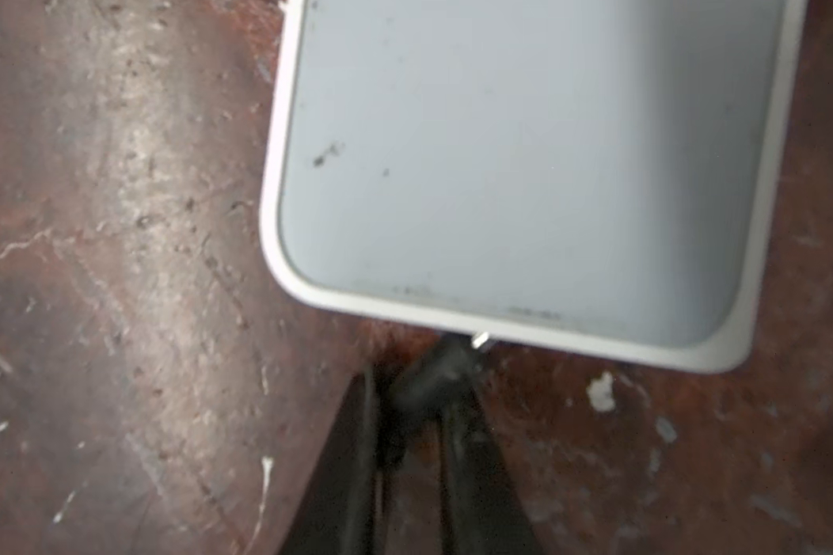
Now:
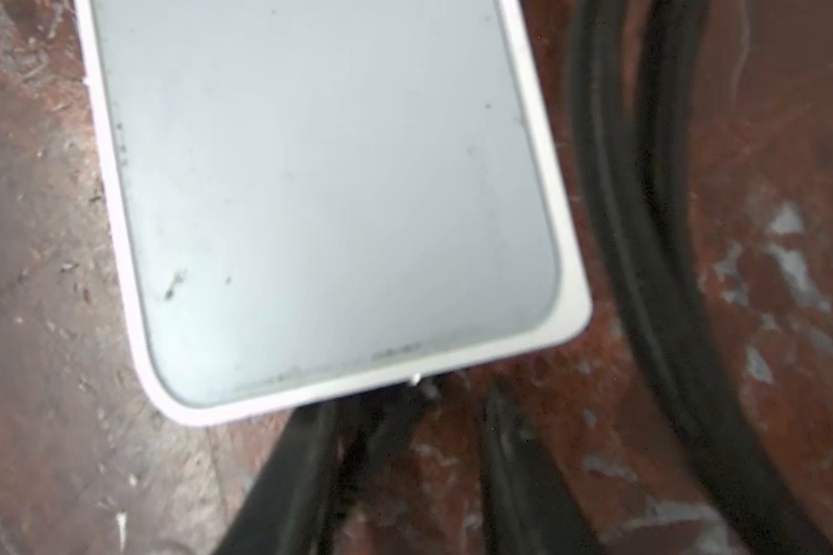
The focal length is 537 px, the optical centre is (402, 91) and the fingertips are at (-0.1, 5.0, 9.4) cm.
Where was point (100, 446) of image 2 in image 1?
[251, 387]
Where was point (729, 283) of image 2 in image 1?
out of view
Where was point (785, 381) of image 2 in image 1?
out of view
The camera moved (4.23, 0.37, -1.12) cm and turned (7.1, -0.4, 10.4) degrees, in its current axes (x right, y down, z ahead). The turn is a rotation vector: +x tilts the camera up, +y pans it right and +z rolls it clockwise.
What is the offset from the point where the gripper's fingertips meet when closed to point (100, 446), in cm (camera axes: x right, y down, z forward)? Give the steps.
Same point in image 1: (251, 387)
Lens distortion: small
Corrected for the turn = (251, 387) rotated by (-7.1, 0.4, -10.4) degrees = (309, 505)
Disparity in x = 309 - 100 = 209 px
Pixels from centre = 309 - 402 = -93 px
Depth = (focal length * move right - pixels from centre * move ahead) / disparity = (537 * 4.23 - (-93) * (-1.12)) / 209 = (2271.51 - 104.16) / 209 = 2167.35 / 209 = 10.4 cm
Right of the camera: about -5.9 cm
Down from the camera: about 6.4 cm
From the fingertips = (right, down, depth) - fingertips = (-5.9, 6.4, 10.4) - (-0.1, 5.0, 9.4) = (-5.8, 1.4, 1.0) cm
Between the fingers? no
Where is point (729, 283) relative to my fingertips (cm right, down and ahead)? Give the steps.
Same point in image 1: out of view, so can't triangulate
Depth by eye: about 10.0 cm
Right of the camera: about 6.1 cm
Down from the camera: about 3.4 cm
From the fingertips = (right, down, depth) - fingertips = (6.1, 3.4, 10.0) - (-0.1, 5.0, 9.4) = (6.2, -1.6, 0.6) cm
Between the fingers? no
